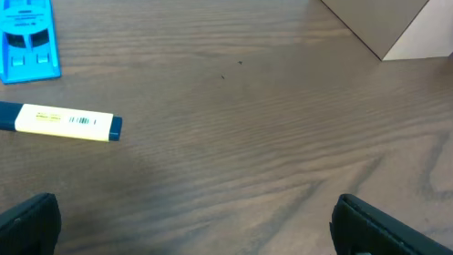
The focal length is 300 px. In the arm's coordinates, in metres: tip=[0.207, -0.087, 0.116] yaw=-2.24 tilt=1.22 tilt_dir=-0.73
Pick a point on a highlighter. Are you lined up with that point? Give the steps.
Highlighter: pixel (10, 117)
Spot straight below the gripper: below the picture
Error right in the picture ≈ -0.131 m
Error up in the picture ≈ 0.113 m
Picture right, in the arm's axes = (cos(yaw), sin(yaw)) = (cos(-2.24), sin(-2.24)) = (-0.620, -0.784)
Picture up, in the arm's axes = (-sin(yaw), cos(yaw)) = (0.784, -0.620)
Move = error right * picture right + error up * picture up = -0.131 * (-0.620, -0.784) + 0.113 * (0.784, -0.620) = (0.170, 0.033) m
Goal = tip + move = (0.207, -0.087) + (0.170, 0.033) = (0.377, -0.054) m
Distance to move = sqrt(0.170^2 + 0.033^2) = 0.173 m
Lined up (within 0.02 m)? 0.173 >= 0.02, so no
